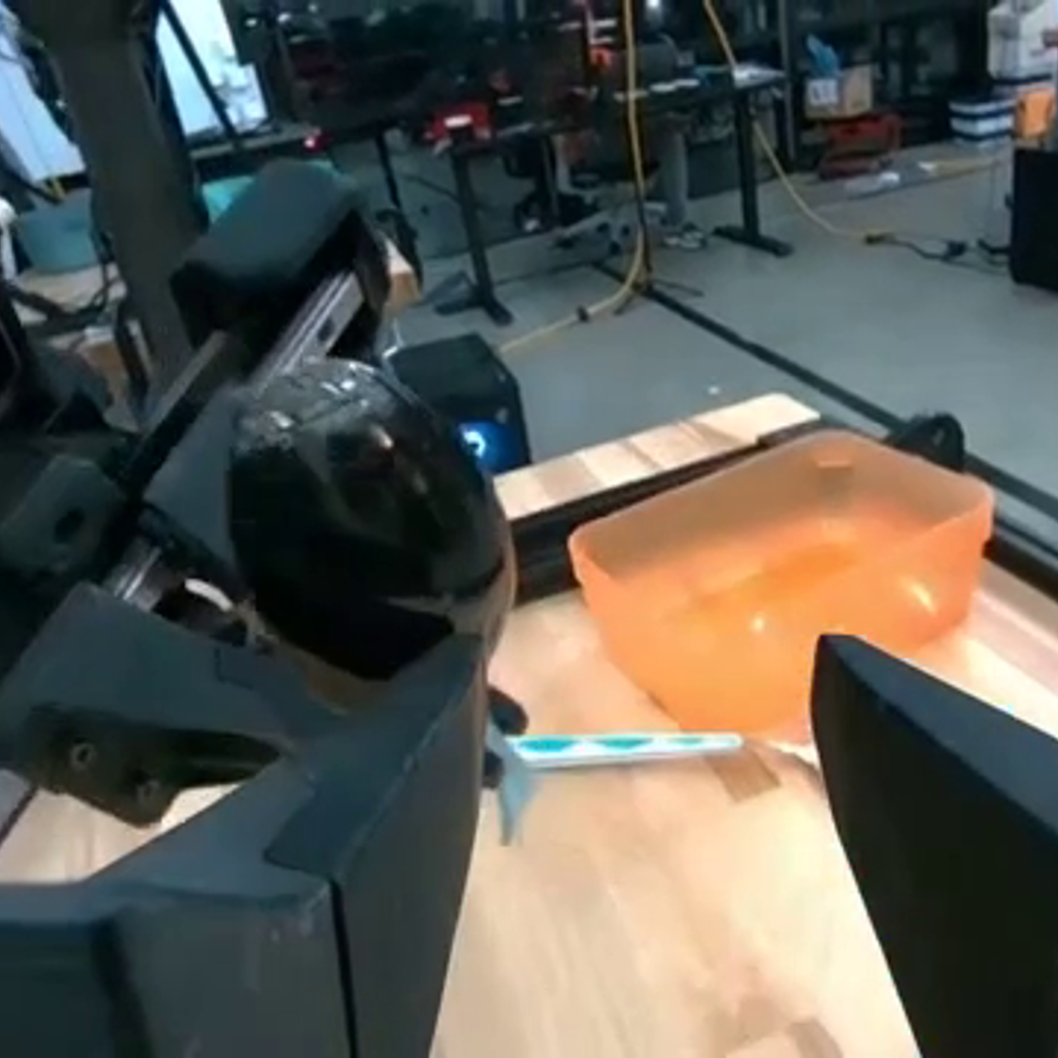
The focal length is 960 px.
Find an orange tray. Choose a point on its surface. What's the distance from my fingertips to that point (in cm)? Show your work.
Where the fingertips would meet: pixel (671, 683), depth: about 10.9 cm
Orange tray: pixel (824, 539), depth: about 56.7 cm
Forward = object depth - fingertip depth = 56.7 - 10.9 = 45.8 cm
Right of the fingertips: about 13.5 cm
Down from the fingertips: about -0.8 cm
Distance = sqrt(forward^2 + right^2 + down^2) = sqrt(45.8^2 + 13.5^2 + (-0.8)^2) = 47.8 cm
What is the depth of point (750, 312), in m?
3.734
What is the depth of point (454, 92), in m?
3.622
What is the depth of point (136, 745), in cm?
16.6
